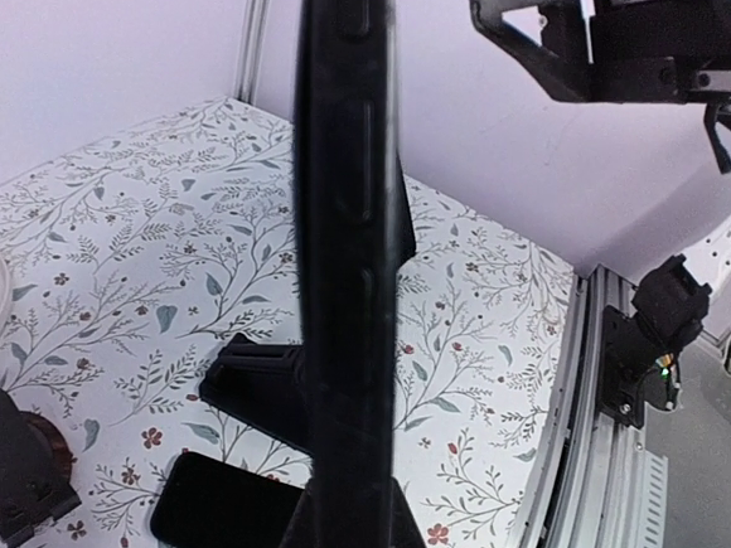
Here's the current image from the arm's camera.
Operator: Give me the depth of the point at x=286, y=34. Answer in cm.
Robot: It's about 69.7 cm away.
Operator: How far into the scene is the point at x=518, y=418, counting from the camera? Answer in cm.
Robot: 38.1 cm from the camera.
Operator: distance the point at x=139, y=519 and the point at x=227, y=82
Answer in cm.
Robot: Estimated: 75.3 cm.
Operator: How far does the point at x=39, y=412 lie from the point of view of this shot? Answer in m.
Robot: The camera is 0.259 m from the point at x=39, y=412.
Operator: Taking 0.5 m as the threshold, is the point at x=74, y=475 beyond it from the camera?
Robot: Nope
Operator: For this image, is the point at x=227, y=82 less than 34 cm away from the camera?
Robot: Nope
